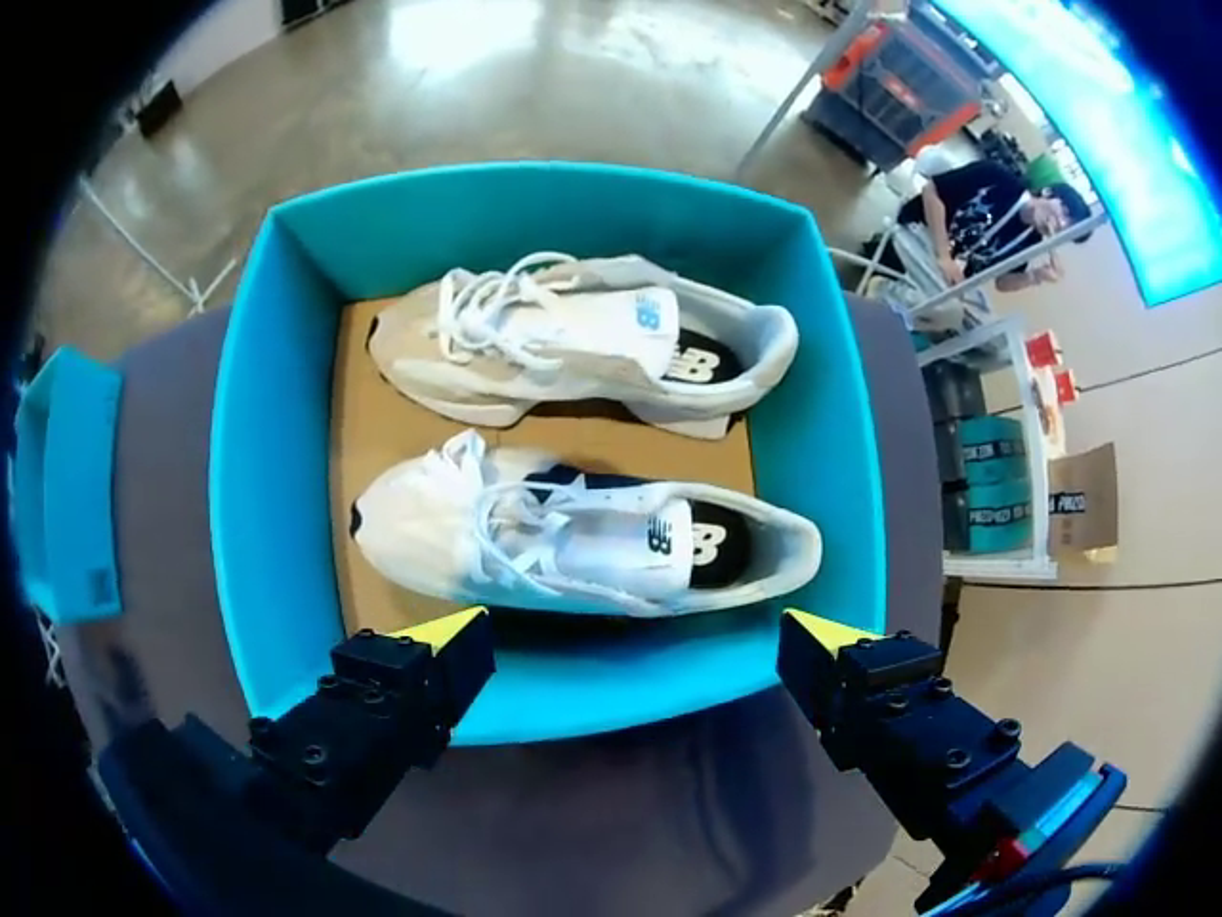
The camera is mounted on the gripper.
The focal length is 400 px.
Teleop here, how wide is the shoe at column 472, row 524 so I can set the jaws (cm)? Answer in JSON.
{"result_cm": 7.6}
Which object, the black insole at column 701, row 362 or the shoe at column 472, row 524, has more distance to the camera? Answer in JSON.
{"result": "black insole"}
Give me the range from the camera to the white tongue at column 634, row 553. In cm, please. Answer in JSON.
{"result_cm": 19.1}
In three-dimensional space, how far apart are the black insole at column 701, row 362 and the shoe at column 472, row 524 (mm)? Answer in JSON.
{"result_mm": 195}
